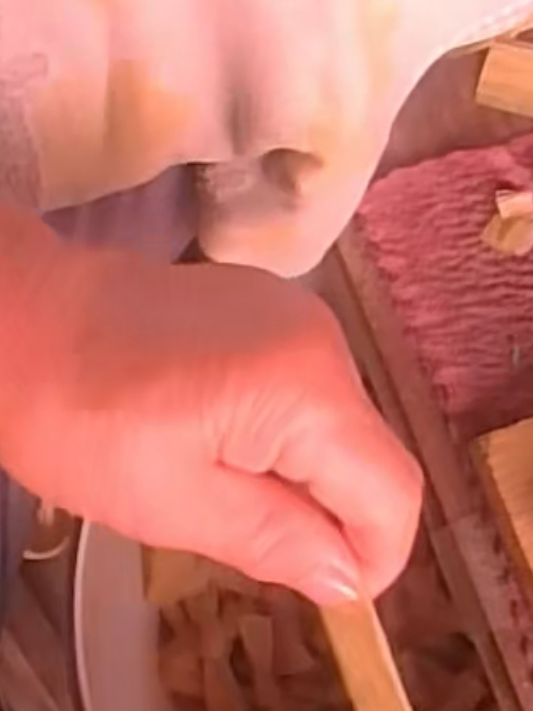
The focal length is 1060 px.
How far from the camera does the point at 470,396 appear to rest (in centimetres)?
36.9

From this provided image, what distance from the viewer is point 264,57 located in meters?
0.299

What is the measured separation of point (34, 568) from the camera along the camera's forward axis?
64.1 centimetres

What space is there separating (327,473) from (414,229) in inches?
6.73

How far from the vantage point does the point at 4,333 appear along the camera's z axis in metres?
0.235

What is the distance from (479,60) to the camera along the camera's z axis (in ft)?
1.321

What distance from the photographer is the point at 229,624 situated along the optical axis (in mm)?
532

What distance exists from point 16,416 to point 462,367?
0.186m

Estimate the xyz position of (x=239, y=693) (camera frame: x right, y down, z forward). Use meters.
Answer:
(-0.014, 0.171, 0.524)

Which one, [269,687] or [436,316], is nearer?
[436,316]

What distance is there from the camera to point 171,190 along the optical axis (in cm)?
35.6

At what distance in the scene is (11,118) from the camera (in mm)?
317

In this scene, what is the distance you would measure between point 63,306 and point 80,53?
102mm

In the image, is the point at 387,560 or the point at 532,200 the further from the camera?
the point at 532,200

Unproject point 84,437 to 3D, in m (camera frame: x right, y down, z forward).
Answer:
(-0.040, 0.018, 0.231)

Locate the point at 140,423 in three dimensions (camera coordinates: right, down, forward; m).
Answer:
(-0.027, 0.015, 0.229)

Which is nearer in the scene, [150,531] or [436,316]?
[150,531]

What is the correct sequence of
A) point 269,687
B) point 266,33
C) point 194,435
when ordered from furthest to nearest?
point 269,687
point 266,33
point 194,435

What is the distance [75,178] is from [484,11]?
15.7 centimetres

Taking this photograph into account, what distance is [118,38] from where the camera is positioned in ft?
1.004

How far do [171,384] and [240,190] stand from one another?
0.422ft

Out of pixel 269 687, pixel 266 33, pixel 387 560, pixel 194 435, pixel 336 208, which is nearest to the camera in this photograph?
pixel 194 435

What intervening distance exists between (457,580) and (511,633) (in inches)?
1.04
